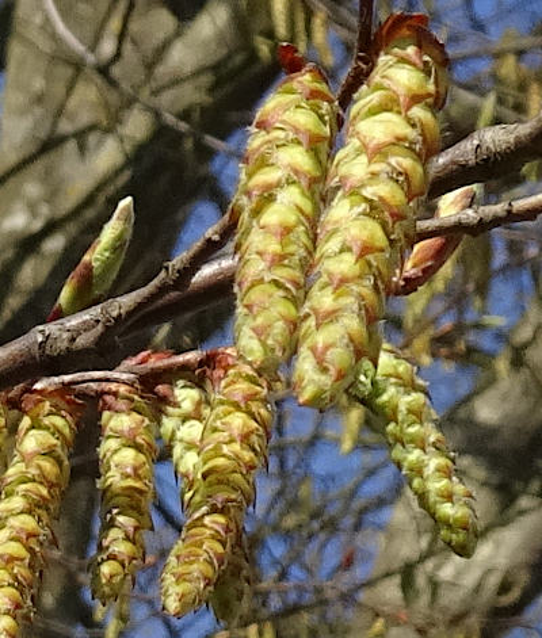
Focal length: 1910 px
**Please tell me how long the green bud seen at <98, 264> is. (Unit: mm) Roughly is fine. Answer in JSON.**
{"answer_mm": 13}

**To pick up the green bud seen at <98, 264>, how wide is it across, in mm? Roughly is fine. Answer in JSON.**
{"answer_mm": 4}

